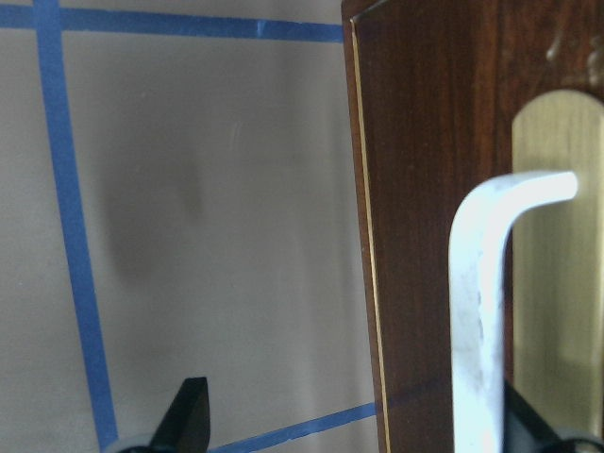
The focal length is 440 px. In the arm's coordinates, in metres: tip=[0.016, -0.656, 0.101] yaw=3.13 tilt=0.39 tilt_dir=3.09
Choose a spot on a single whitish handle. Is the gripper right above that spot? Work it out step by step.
Single whitish handle: pixel (477, 312)
Where the gripper would land: (259, 306)
Gap right in the image ≈ 0.023 m
Gap up in the image ≈ 0.037 m
Image right, in the arm's axes = (cos(yaw), sin(yaw)) = (cos(3.13), sin(3.13)) = (-1.000, 0.012)
Image up, in the arm's axes = (-sin(yaw), cos(yaw)) = (-0.012, -1.000)
Move = gap right × image right + gap up × image up = 0.023 × (-1.000, 0.012) + 0.037 × (-0.012, -1.000) = (-0.023, -0.037) m
Goal = tip + move = (0.016, -0.656) + (-0.023, -0.037) = (-0.007, -0.693) m
Length of the move = √((-0.023)² + (-0.037)²) = 0.044 m
Lined up (within 0.02 m)? 0.044 ≥ 0.02, so no
